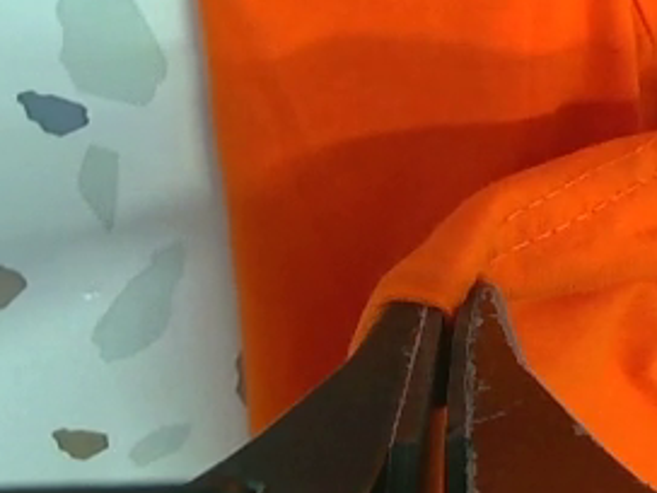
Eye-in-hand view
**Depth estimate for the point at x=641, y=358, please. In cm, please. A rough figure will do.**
20 centimetres

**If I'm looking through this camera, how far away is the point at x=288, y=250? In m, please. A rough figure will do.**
0.18 metres

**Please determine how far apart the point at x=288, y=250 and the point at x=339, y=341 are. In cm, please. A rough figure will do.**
2 centimetres

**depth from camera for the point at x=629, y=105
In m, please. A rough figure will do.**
0.19 metres

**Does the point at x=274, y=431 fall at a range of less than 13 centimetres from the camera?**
yes

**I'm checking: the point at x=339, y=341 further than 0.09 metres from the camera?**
yes

